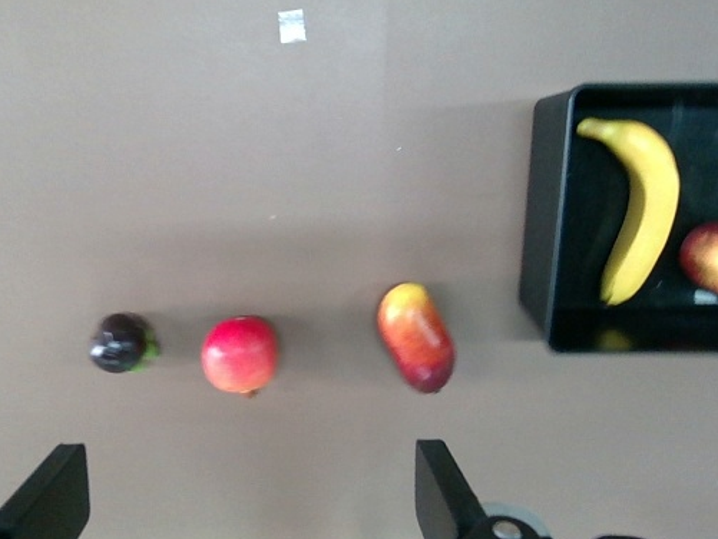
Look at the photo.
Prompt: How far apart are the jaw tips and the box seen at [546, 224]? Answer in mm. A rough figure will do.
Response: 438mm, roughly.

